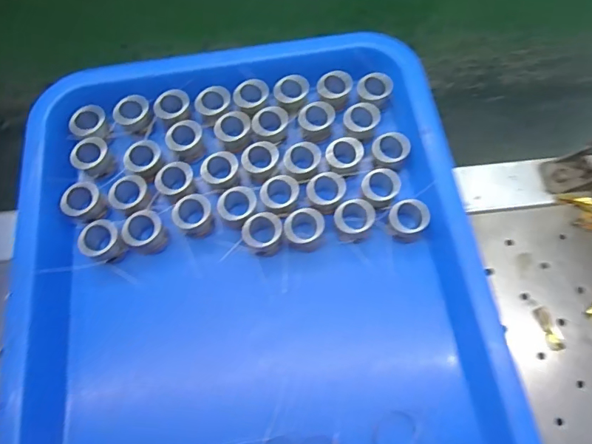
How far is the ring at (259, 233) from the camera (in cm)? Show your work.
Edges: (263, 211), (263, 255)
Real size ≈ 3.0 cm
Size in pixels = 255 - 211 = 44 px
Focal length ≈ 450 px
Distance from the camera = focal length * real size / size in pixels = 450 * 3.0 / 44 = 30.7 cm
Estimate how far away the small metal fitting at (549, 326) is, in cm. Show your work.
Edges: (537, 306), (559, 350)
Real size ≈ 3.3 cm
Size in pixels = sqrt((559 - 537)^2 + (350 - 306)^2) = 49 px
Distance from the camera = focal length * real size / size in pixels = 450 * 3.3 / 49 = 30.3 cm
